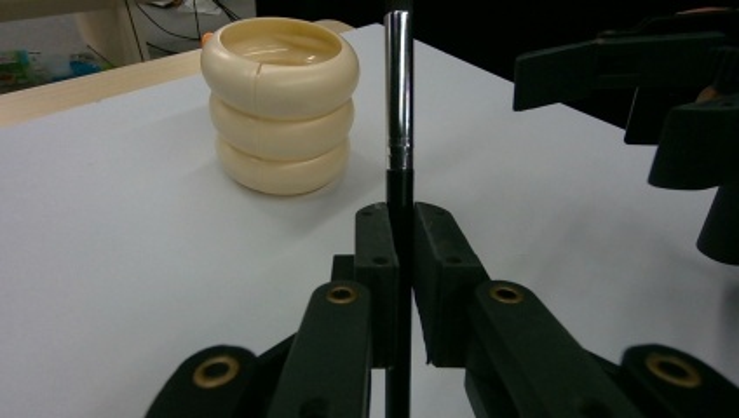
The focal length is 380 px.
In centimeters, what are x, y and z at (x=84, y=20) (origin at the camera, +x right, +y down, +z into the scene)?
(-115.9, -77.0, 152.5)

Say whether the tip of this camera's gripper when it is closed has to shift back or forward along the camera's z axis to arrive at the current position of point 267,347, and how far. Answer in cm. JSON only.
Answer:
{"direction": "forward", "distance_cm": 9.0}

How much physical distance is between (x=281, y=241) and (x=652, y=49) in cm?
22.3

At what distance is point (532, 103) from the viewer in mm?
171

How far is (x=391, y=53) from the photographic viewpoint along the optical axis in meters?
0.088

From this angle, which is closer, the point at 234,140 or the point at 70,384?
the point at 70,384

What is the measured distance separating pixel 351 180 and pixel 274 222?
0.075 metres

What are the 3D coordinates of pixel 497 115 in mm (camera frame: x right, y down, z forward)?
(143, -104, 421)

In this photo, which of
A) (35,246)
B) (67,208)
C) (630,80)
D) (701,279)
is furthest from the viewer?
(701,279)

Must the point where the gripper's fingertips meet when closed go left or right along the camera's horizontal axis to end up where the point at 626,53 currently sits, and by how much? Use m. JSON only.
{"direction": "right", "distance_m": 0.101}

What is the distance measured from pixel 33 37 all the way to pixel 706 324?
2171mm

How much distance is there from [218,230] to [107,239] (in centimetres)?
6.7

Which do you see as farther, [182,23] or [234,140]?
[182,23]

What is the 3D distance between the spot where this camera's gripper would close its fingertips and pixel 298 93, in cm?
14.0

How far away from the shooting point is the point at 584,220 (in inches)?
12.42

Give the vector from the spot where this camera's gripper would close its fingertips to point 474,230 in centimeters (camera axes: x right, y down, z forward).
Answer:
(7.1, 0.9, 17.5)

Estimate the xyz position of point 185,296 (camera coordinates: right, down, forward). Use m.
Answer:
(-0.106, 0.051, 0.218)

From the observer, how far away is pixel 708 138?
0.098 m

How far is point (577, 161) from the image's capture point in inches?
14.87

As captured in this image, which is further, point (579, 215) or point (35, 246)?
point (579, 215)

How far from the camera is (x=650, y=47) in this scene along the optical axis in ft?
0.517

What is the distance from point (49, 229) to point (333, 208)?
0.182 m

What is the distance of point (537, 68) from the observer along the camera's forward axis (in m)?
0.162

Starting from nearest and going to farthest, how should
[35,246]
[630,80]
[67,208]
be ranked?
1. [630,80]
2. [35,246]
3. [67,208]

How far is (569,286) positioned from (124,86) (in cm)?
45.6

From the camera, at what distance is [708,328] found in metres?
0.253

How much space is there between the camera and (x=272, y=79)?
216 millimetres
